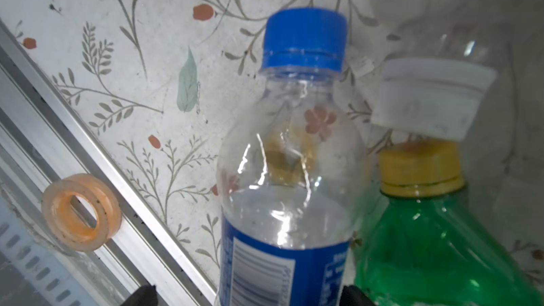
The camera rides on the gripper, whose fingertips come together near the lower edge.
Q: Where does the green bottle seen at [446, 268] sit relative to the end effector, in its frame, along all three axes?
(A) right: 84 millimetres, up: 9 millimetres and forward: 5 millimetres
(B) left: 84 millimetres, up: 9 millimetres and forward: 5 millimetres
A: (A) right: 84 millimetres, up: 9 millimetres and forward: 5 millimetres
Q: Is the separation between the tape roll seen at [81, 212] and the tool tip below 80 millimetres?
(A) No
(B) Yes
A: (A) No
